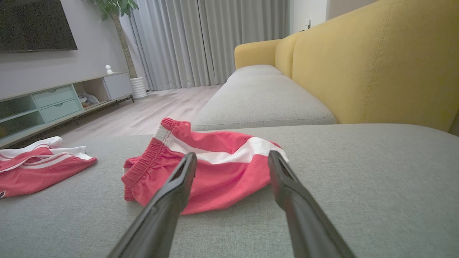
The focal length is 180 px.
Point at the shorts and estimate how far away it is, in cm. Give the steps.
Location: (222, 179)
Opposite edges: (195, 213), (212, 132)
Size in the image = √((212 - 195)² + (213 - 132)²) = 83 px
Actual size ≈ 12.0 cm
Distance from the camera = focal length × actual size / size in the image = 180 × 12.0 / 83 = 26.0 cm
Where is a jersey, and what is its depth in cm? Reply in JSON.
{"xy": [35, 172], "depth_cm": 32.8}
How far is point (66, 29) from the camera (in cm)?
212.9
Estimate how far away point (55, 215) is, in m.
0.262
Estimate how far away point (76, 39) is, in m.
2.342
